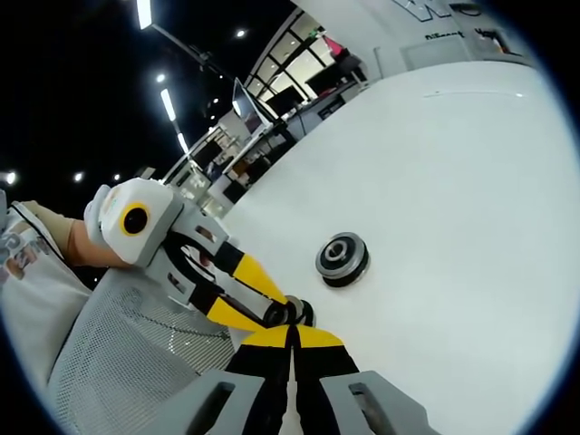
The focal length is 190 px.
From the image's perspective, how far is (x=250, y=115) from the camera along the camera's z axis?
0.651m

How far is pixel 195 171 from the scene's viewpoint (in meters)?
3.625

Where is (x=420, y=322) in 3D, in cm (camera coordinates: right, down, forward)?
(7.9, 5.7, 8.9)

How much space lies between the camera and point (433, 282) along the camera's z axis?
99 millimetres

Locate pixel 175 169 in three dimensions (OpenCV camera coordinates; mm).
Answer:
(-2618, -1376, 3576)

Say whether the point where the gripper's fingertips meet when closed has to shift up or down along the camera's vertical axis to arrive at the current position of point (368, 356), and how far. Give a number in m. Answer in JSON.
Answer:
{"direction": "down", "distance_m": 0.019}

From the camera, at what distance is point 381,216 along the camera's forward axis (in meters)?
0.169

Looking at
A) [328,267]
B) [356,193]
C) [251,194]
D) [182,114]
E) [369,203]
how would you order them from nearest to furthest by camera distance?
[328,267] < [369,203] < [356,193] < [251,194] < [182,114]

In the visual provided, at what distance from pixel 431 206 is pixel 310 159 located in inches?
12.77

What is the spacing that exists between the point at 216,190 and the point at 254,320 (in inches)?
115.97

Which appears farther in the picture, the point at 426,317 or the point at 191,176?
the point at 191,176

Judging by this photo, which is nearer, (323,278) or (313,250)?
(323,278)

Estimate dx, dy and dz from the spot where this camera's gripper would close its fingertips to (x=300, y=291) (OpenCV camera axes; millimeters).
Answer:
(4, -4, 49)

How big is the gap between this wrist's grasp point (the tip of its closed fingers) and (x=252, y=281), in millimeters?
44

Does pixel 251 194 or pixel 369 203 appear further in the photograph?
pixel 251 194

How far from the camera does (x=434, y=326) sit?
80 millimetres

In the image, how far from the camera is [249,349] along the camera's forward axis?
72 mm

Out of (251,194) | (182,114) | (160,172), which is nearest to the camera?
(251,194)

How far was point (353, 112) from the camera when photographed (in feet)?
1.600

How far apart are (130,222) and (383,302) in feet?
0.639

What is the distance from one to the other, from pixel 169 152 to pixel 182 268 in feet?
13.980

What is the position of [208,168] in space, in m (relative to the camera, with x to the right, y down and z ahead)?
(-1.290, -0.965, 2.669)

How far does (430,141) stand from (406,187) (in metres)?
0.097

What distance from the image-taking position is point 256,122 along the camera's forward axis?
64.9 cm

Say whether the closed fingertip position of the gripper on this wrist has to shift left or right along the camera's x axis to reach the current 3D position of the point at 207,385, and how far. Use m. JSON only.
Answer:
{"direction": "left", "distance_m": 0.032}

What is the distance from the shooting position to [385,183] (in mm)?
195

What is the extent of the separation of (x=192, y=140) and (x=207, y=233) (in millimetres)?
4461
